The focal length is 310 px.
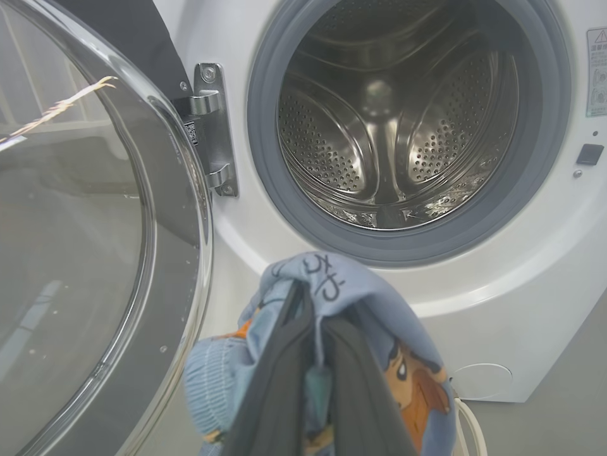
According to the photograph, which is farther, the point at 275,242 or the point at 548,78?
the point at 275,242

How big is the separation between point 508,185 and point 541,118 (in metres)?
0.08

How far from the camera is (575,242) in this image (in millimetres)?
341

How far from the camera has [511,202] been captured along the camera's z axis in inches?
13.54

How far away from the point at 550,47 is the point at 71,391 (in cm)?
50.1

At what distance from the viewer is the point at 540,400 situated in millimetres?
535

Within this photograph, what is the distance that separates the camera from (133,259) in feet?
0.88

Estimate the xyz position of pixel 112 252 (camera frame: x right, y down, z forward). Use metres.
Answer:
(-0.154, 0.020, 0.259)

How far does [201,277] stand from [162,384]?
79 millimetres

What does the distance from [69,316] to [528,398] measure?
708 mm

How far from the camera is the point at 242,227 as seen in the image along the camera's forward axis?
1.328ft

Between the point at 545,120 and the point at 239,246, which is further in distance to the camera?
the point at 239,246

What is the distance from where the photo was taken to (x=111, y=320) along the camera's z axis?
26.4 cm

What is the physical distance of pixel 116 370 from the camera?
24.9 cm

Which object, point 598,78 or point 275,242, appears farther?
point 275,242

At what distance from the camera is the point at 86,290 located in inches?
9.97

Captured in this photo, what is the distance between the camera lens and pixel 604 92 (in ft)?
0.89

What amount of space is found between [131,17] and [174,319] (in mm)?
219

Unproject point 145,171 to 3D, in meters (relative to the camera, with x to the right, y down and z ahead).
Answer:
(-0.113, -0.041, 0.228)

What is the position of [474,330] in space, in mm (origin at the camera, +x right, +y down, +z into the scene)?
(244, 148, 428)

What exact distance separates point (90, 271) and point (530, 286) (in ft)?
1.57
